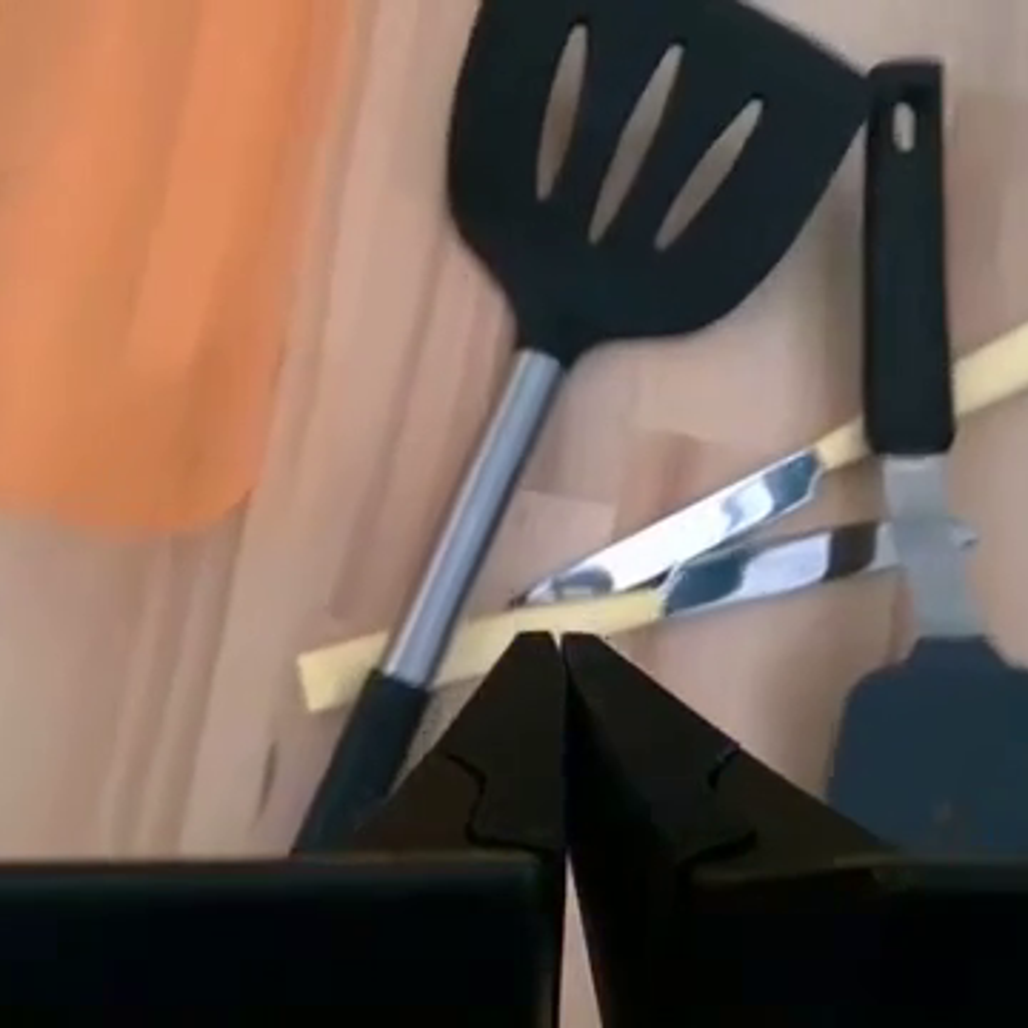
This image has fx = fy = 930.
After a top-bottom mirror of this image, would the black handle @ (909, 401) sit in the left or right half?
Right.

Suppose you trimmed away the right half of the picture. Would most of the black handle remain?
No.

